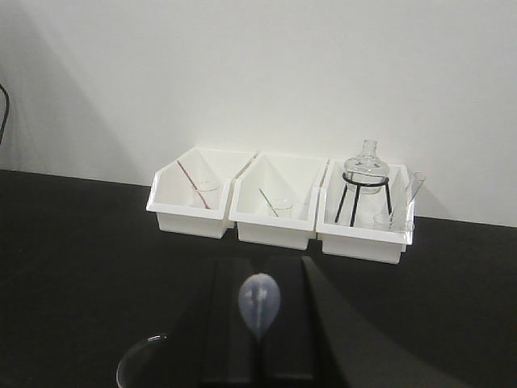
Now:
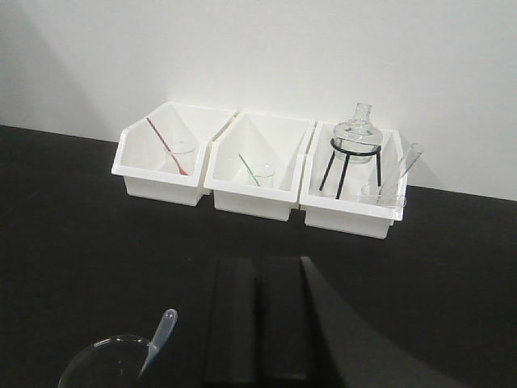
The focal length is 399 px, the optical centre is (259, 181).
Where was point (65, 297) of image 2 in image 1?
[109, 317]
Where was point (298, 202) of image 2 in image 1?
[315, 230]
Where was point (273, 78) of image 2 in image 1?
[288, 122]
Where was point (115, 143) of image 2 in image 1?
[147, 186]
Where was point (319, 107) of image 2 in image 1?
[331, 146]
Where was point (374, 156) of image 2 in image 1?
[383, 187]
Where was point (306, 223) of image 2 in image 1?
[323, 251]
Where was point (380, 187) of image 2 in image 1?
[390, 215]
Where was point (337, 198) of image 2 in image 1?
[351, 226]
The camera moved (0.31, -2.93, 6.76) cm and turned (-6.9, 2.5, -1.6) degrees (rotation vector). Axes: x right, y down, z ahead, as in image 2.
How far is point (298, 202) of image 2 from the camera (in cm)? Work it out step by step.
In image 1: (315, 230)
Lens distortion: small
Without the rotation = (315, 230) rotated by (6.9, -2.5, 1.6) degrees = (296, 183)
Parallax in y = 183 − 202 = -19 px
Pixels from centre = 183 − 181 = 2 px
Depth = (focal length × move down − pixels from centre × move ahead) / parallax = (399 × (-2.93) − 2 × 6.76) / (-19) = (-1169.07 − 13.52) / (-19) = -1182.59 / (-19) = 62.2 cm
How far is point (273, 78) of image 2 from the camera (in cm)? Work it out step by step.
In image 1: (288, 122)
Lens distortion: small
Without the rotation = (288, 122) rotated by (6.9, -2.5, 1.6) degrees = (273, 73)
Parallax in y = 73 − 78 = -5 px, too small to triangulate
Estimated depth ≈ 75.9 cm
